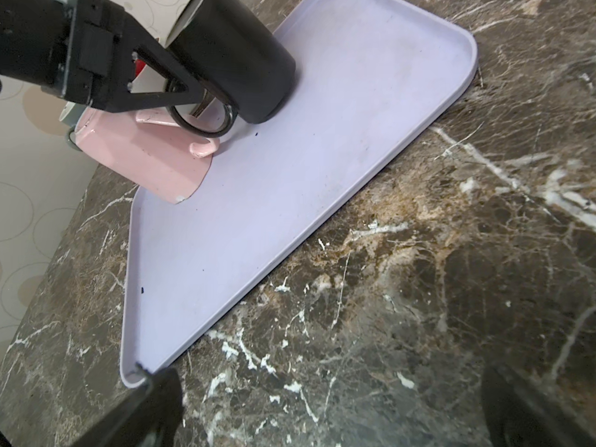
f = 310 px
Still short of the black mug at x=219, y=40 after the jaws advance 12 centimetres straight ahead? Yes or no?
Yes.
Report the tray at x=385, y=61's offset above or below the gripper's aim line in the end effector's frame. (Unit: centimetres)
up 7.1
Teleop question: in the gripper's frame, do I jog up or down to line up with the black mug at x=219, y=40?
up
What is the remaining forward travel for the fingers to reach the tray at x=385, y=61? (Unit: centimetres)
21.9
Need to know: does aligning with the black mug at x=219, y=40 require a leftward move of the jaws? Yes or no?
Yes.
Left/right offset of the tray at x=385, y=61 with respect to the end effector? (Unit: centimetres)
right 4.6
